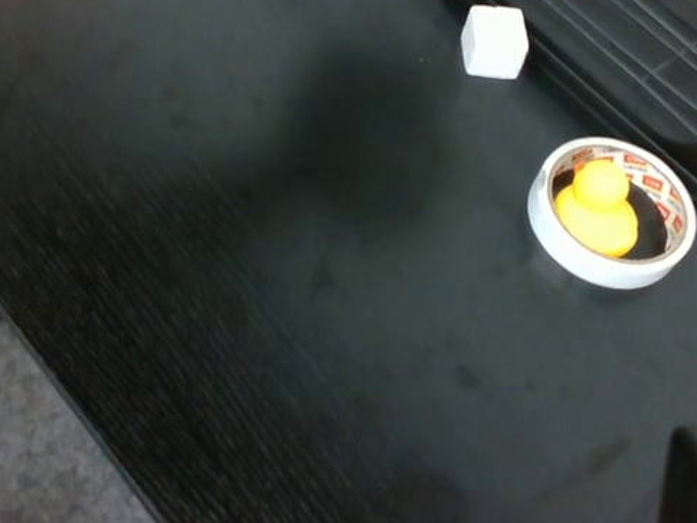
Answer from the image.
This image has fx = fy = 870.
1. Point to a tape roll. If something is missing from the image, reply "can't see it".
<586, 262>
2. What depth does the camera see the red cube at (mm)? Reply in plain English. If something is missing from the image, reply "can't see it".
can't see it
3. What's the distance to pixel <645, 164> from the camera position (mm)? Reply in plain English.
The z-distance from the camera to pixel <645, 164> is 532 mm.
